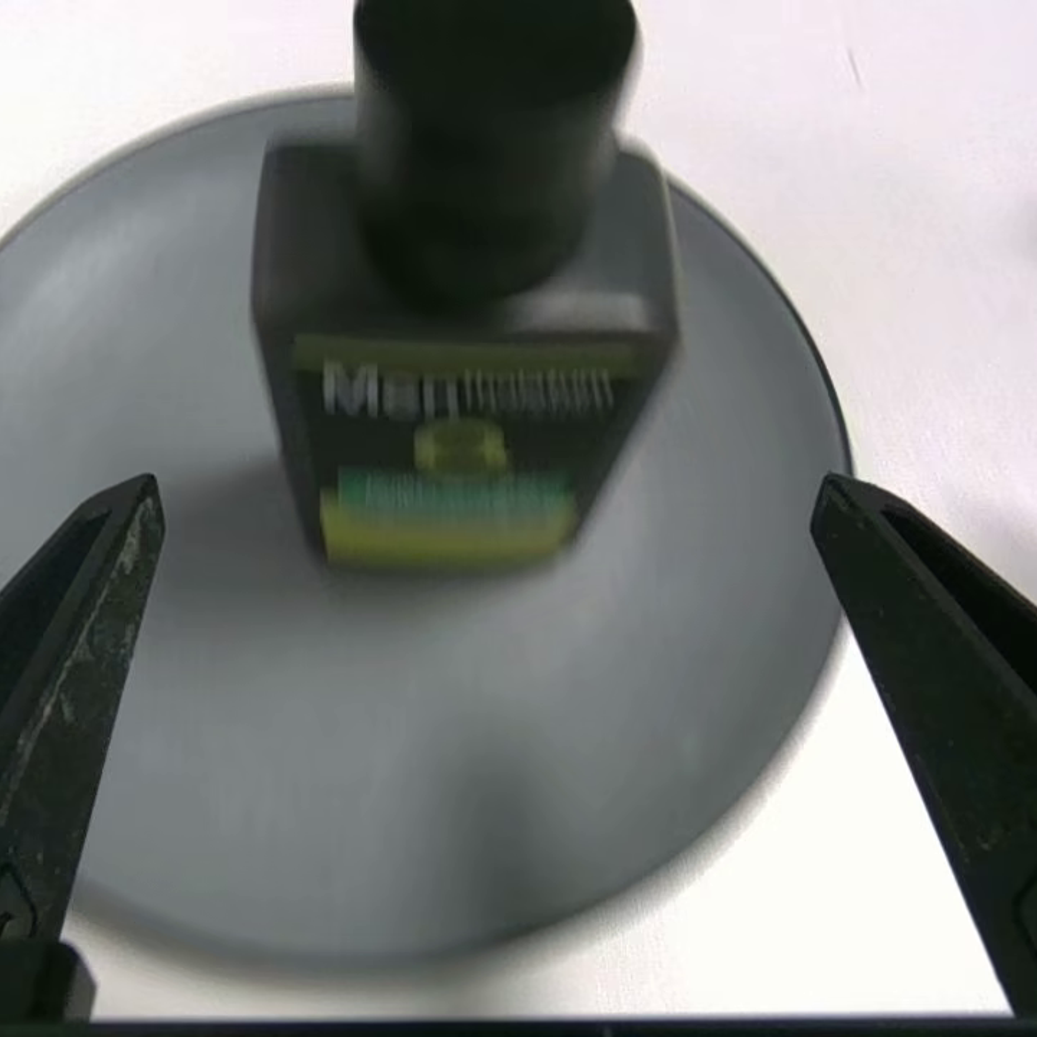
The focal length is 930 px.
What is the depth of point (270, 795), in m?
0.206
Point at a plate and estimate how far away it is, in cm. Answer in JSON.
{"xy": [428, 753], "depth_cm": 21.0}
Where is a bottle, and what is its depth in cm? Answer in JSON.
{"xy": [465, 311], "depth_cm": 13.1}
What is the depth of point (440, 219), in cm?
11.6
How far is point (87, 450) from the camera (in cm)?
23.9
